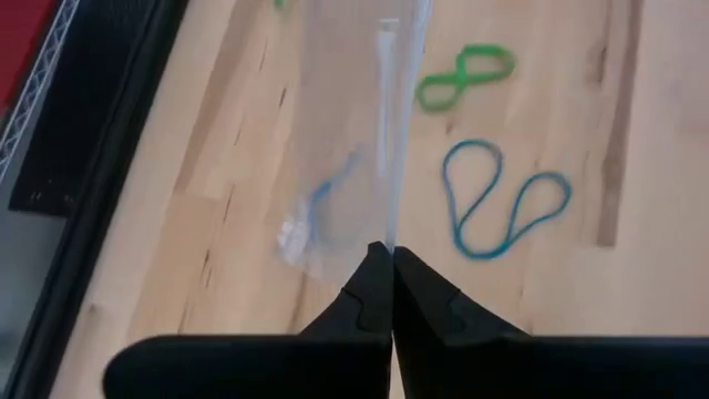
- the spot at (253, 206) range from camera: 26 cm
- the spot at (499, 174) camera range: 22 cm
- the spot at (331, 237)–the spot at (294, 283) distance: 4 cm
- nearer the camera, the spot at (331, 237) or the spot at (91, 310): the spot at (331, 237)
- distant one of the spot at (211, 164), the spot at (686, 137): the spot at (211, 164)
